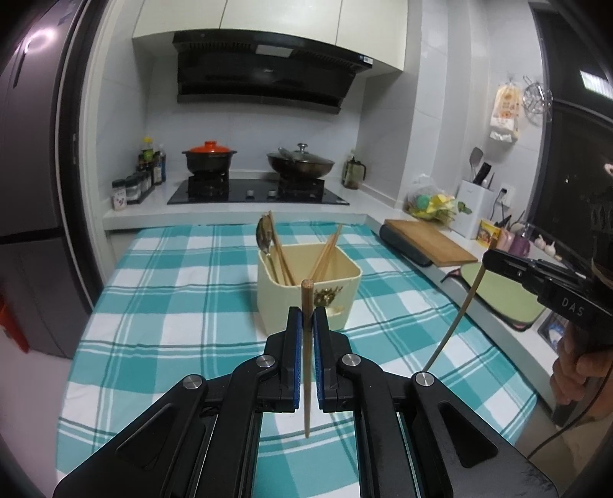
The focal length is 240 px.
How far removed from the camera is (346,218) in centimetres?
92.0

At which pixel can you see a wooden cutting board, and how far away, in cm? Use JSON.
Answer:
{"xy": [429, 241], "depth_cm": 69.6}

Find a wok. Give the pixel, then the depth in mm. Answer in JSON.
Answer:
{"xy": [301, 163], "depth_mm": 938}

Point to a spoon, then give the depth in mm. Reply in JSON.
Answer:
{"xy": [264, 236], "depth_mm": 405}

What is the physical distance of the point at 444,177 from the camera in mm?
967

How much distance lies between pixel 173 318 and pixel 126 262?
0.282 meters

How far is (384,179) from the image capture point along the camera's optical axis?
114.4cm

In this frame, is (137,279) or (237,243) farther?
(237,243)

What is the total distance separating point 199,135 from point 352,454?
1392mm

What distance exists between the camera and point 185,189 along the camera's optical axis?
0.938m

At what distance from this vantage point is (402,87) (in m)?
0.890

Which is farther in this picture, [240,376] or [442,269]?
[442,269]

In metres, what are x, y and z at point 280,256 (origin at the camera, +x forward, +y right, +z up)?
(0.428, -0.043, -0.006)

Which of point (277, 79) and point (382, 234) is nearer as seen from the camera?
point (382, 234)

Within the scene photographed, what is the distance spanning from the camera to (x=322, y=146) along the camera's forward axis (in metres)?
1.319

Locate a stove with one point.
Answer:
(257, 190)

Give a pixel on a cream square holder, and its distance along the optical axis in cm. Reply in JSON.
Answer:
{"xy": [281, 306], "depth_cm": 35.4}

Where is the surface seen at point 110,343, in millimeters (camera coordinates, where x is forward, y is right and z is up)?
(293, -348, -161)

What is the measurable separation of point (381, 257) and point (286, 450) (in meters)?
0.621

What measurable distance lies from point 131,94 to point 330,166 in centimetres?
101.0

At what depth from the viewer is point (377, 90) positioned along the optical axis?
3.529 ft

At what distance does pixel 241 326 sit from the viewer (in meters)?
0.410

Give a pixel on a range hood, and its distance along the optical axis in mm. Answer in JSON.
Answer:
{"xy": [268, 71], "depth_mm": 873}
